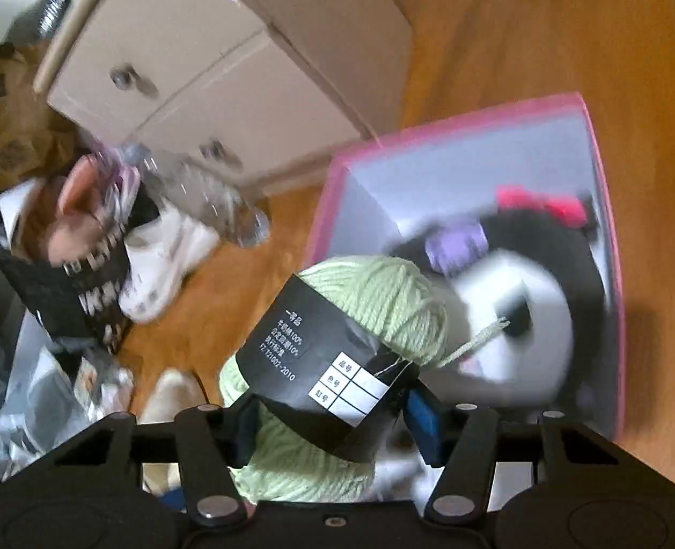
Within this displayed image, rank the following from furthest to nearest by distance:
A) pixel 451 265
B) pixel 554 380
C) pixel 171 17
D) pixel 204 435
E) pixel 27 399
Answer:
pixel 27 399 → pixel 171 17 → pixel 451 265 → pixel 554 380 → pixel 204 435

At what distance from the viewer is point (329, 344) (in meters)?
0.123

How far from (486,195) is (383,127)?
18.5 centimetres

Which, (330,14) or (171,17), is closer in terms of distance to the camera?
(171,17)

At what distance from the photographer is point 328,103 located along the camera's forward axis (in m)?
0.374

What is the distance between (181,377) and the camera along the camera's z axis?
0.473 meters

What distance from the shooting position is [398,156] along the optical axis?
302 millimetres

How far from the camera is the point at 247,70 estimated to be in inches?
13.67

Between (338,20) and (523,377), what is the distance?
41.8 centimetres

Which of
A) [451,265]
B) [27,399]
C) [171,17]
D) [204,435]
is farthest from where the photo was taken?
[27,399]

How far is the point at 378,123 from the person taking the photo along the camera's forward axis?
0.437 m

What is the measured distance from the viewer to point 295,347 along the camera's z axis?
12.9 cm

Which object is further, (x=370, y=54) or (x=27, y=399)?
(x=27, y=399)

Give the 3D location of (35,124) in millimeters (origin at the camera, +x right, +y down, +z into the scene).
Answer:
(-513, -267, 505)

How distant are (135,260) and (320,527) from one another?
63.3 cm

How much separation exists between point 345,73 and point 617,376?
38.2 centimetres

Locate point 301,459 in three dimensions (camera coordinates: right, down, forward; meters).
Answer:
(-0.012, 0.060, 0.121)

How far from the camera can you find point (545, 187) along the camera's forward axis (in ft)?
0.912

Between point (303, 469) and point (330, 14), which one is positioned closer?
point (303, 469)

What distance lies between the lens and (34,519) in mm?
41

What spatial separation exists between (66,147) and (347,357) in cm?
70.4

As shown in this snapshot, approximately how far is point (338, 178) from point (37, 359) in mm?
712

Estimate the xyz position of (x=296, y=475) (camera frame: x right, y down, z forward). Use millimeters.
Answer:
(-14, 66, 120)
